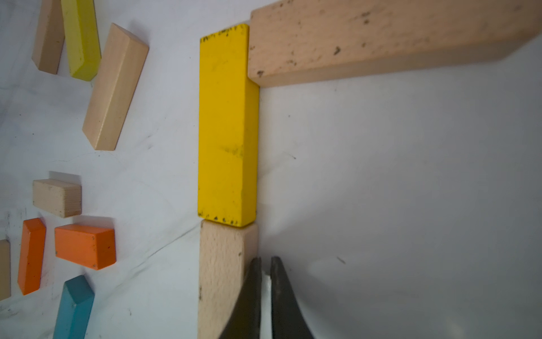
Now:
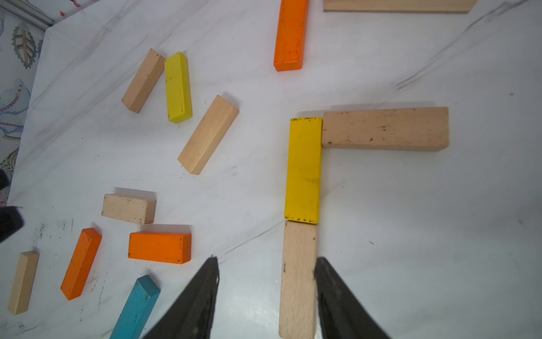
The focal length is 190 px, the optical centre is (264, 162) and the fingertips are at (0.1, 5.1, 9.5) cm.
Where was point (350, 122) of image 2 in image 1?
[296, 21]
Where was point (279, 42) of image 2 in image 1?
out of view
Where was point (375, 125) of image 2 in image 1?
[347, 15]
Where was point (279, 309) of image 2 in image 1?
out of view
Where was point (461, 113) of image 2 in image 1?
out of view
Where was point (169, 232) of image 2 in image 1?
[93, 226]
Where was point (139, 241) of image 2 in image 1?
[61, 238]
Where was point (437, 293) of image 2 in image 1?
out of view
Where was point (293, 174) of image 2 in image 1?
[206, 142]
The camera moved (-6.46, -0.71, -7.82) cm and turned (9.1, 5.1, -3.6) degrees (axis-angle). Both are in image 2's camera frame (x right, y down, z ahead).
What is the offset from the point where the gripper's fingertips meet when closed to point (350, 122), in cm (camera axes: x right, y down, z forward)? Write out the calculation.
Same point in image 1: (296, 21)
Lens distortion: small
With the camera's turn undone = (296, 21) rotated by (-9.1, -5.1, 3.6) degrees = (284, 66)
Shift in x = 284 - 350 = -66 px
Pixels from centre = 284 - 264 = 20 px
Depth = (focal length * move right - pixels from centre * move ahead) / shift = (190 * (-6.46) - 20 * (-7.82)) / (-66) = (-1227.4 - (-156.4)) / (-66) = -1071 / (-66) = 16.2 cm
Right of the camera: about 7.3 cm
Down from the camera: about -3.2 cm
From the fingertips = (right, down, depth) - fingertips = (7.3, -3.2, 16.2) - (0.1, 5.1, 9.5) = (7.2, -8.3, 6.7) cm
Would the fingertips close on that exact spot? no
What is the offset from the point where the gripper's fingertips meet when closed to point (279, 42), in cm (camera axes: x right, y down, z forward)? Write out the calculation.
Same point in image 1: out of view, so can't triangulate
Estimated depth: about 20.2 cm
Right of the camera: about 1.6 cm
Down from the camera: about -11.9 cm
From the fingertips = (right, down, depth) - fingertips = (1.6, -11.9, 20.2) - (0.1, 5.1, 9.5) = (1.5, -17.0, 10.7) cm
Would the fingertips close on that exact spot? no
